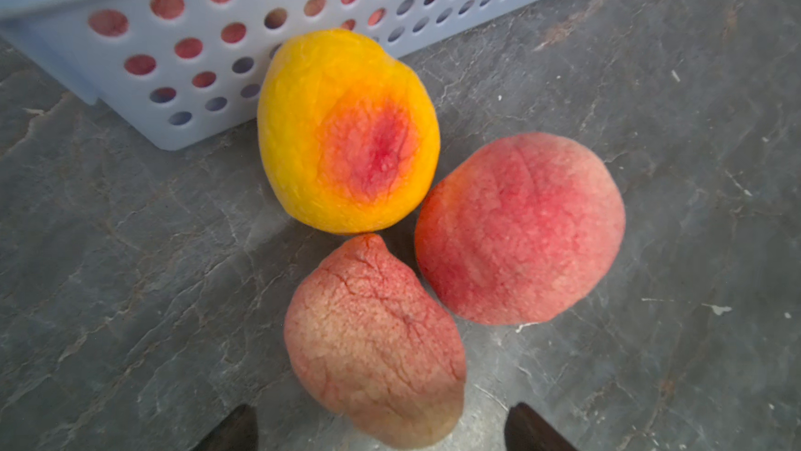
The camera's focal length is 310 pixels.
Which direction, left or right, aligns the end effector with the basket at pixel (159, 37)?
left
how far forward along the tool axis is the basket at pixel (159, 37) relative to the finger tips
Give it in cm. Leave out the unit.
4
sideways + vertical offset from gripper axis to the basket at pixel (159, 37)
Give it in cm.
6 to the left, 10 up
